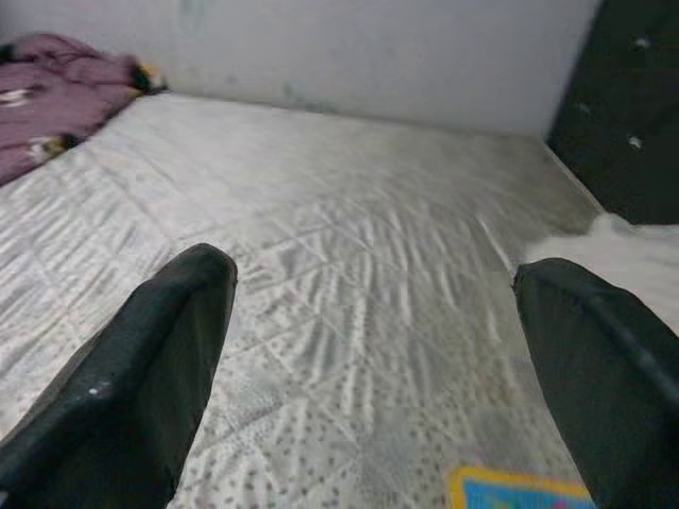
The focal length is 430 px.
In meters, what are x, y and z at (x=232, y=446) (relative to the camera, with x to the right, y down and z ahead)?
(-0.117, 0.218, 0.480)

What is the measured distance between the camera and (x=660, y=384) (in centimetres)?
6.1

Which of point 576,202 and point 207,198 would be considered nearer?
point 207,198

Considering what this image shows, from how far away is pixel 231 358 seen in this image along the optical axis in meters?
0.578

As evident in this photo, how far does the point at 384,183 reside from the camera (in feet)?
3.426

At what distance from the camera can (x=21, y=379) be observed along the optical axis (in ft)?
1.718

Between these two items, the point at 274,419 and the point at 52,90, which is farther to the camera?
the point at 52,90

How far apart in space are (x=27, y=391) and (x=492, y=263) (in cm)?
74.5

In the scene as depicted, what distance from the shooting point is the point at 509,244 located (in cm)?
88.6

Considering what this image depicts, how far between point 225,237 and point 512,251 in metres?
0.564

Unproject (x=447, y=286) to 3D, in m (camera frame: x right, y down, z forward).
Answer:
(0.190, 0.063, 0.753)

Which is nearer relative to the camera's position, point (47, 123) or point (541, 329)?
point (541, 329)

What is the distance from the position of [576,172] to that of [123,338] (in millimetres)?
1333

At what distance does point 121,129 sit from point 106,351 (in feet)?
4.149

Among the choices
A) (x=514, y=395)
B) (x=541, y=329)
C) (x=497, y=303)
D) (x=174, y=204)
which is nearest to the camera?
(x=541, y=329)

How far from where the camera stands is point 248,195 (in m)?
0.931

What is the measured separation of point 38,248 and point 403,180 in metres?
0.768

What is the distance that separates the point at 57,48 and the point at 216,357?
64.43 inches

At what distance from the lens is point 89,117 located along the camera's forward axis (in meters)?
1.125

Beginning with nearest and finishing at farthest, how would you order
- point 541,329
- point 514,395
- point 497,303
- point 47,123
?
point 541,329 < point 514,395 < point 497,303 < point 47,123

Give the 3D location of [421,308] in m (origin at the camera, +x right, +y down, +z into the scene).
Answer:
(0.135, 0.093, 0.702)

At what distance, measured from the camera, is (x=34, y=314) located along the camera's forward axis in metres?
0.606

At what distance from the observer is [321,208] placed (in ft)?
3.021
